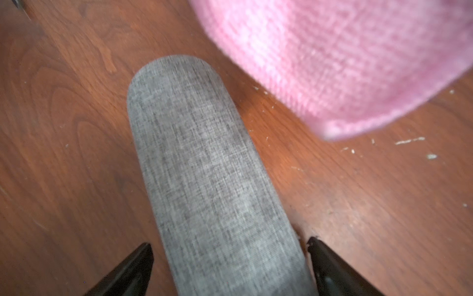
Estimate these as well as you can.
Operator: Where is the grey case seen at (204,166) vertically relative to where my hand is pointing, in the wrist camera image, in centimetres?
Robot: 4.4 up
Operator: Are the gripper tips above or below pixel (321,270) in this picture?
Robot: above
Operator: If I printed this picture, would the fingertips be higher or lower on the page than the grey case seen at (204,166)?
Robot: lower
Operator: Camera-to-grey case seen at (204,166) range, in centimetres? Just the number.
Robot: 8.3
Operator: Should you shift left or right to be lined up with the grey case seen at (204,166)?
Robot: left
